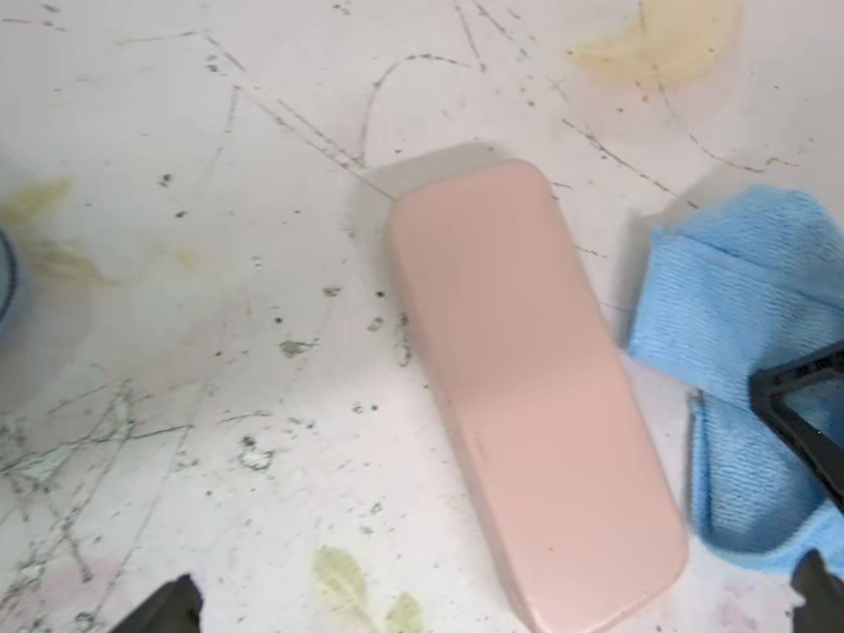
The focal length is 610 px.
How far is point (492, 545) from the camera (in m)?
0.225
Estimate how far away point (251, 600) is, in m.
0.209
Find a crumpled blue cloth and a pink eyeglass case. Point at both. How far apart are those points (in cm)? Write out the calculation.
Crumpled blue cloth: pixel (762, 296), depth ≈ 28.0 cm
Pink eyeglass case: pixel (537, 400), depth ≈ 22.4 cm
Offset in the image plane ≈ 11.2 cm
Depth offset = 28.0 - 22.4 = 5.6 cm
Distance = sqrt(offset in the image plane^2 + depth offset^2) = sqrt(11.2^2 + 5.6^2) = 12.5 cm
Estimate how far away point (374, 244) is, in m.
0.248
